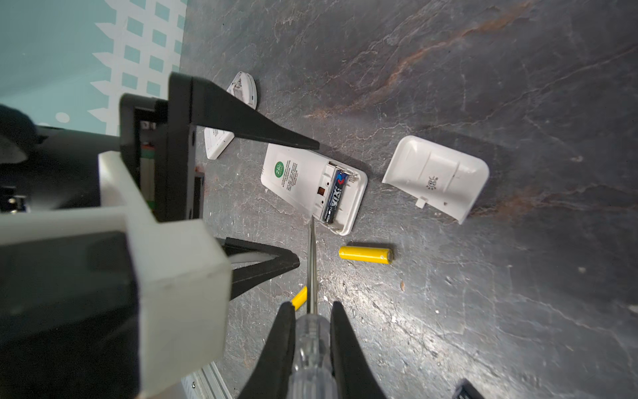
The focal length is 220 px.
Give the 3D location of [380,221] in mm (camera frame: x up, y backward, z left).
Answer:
(-23, -175, -52)

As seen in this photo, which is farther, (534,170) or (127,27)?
(127,27)

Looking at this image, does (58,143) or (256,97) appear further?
(256,97)

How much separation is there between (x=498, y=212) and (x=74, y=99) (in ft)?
2.550

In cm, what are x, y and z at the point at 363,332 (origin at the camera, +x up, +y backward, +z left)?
(-10.6, -18.0, -4.0)

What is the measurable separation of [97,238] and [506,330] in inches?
7.09

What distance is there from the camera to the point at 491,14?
0.132m

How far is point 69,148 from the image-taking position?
0.349ft

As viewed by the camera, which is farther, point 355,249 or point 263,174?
point 263,174

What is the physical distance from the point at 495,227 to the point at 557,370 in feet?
0.218

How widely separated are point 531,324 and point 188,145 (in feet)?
0.630

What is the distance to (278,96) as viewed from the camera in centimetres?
26.8

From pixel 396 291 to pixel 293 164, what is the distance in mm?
135

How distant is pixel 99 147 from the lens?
11.1cm

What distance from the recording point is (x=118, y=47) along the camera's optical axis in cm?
53.4

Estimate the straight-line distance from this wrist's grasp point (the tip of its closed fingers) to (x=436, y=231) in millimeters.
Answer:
101

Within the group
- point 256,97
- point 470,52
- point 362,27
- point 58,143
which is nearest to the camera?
point 58,143

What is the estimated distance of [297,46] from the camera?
0.249m

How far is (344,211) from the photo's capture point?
187 millimetres

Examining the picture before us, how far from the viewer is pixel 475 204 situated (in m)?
0.134

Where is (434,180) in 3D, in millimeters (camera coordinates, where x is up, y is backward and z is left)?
(7, -148, -80)

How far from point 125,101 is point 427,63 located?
0.178 m

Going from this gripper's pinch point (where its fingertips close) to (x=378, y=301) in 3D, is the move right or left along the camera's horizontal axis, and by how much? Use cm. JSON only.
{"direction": "right", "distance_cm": 5.1}

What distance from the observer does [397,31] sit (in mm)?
172

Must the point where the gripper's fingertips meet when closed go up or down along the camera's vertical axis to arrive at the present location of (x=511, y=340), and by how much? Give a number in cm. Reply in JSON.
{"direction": "down", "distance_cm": 2.5}

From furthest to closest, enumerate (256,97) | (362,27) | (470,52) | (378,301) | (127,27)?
1. (127,27)
2. (256,97)
3. (362,27)
4. (378,301)
5. (470,52)

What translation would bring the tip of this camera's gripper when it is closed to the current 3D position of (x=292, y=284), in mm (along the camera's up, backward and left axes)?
(-43, -145, 22)
